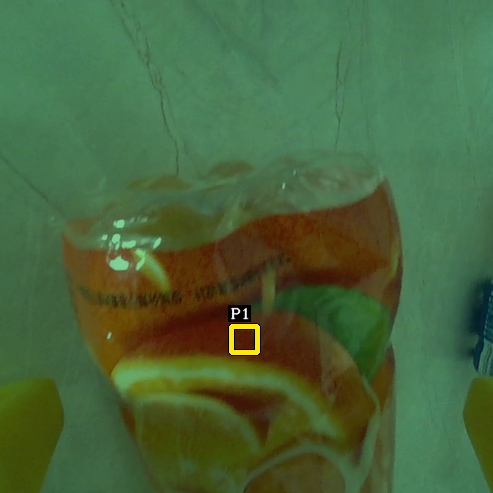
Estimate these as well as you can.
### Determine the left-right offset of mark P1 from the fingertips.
left by 0.003 m

